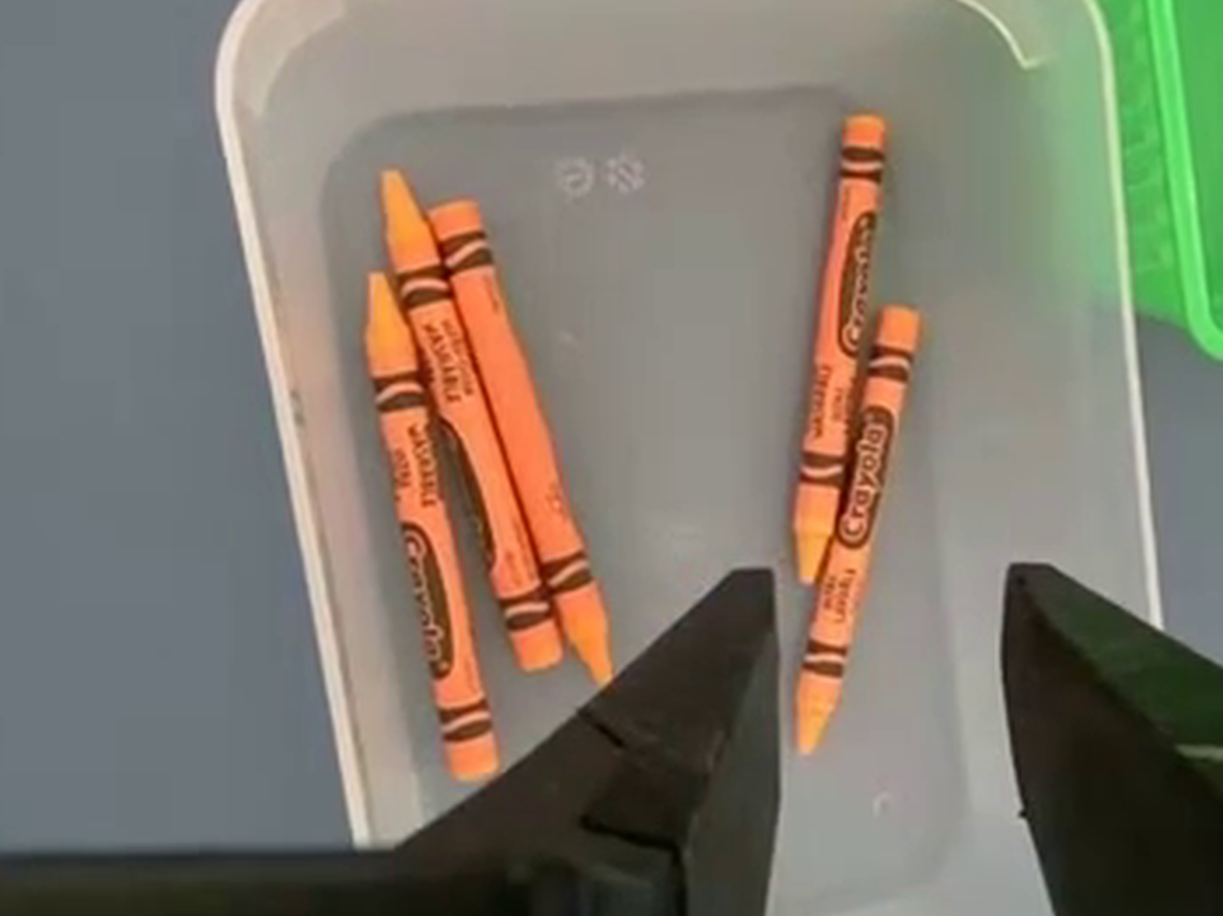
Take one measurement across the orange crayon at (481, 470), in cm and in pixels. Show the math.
Actual size: about 9.2 cm
Endpoints: (384, 173), (546, 665)
Size in the image = sqrt((546 - 384)^2 + (665 - 173)^2) = 518 px
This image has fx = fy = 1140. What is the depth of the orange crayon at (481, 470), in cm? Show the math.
Depth = focal length * actual size / size in the image = 1140 * 9.2 / 518 = 20.2 cm
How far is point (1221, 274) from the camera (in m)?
0.247
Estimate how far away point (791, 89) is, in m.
0.221
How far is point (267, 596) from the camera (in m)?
0.199
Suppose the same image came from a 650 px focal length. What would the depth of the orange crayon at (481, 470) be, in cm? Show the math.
Depth = focal length * actual size / size in the image = 650 * 9.2 / 518 = 11.5 cm
